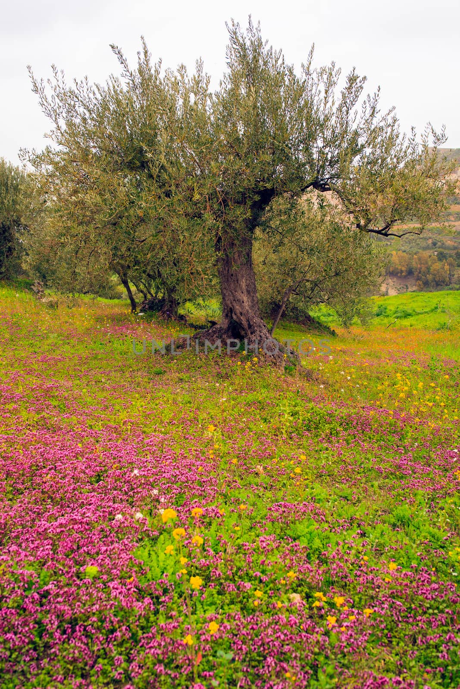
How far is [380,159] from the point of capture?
40.4 ft

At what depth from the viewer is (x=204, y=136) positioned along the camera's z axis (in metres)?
11.2

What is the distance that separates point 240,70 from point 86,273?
922cm

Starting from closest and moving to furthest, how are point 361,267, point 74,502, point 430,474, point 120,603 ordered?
point 120,603 < point 74,502 < point 430,474 < point 361,267

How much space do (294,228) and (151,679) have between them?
14.6m

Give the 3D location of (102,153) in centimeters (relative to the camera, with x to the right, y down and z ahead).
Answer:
(-437, -656, 1260)

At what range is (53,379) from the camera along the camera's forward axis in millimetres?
10859

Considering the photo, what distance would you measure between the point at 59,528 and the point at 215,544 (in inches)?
74.0

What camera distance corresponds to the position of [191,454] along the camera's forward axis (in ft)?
22.3

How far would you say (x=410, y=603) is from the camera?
3.88 m

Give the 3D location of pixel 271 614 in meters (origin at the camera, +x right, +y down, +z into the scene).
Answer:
(0.42, 2.71, 3.70)

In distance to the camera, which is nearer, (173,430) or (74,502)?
(74,502)

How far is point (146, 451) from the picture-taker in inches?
263

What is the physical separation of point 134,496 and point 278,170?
36.7 feet

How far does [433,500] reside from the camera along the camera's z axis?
588 centimetres

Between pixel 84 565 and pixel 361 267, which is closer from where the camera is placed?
pixel 84 565

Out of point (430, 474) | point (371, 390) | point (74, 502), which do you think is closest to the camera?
point (74, 502)

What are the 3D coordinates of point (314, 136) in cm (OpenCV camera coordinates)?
(279, -683, 1208)

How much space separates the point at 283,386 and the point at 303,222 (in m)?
7.65

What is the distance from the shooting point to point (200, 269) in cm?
1177

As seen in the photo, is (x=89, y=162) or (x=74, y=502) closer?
(x=74, y=502)

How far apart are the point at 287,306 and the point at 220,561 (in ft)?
84.4

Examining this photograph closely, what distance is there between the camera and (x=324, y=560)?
14.8 ft
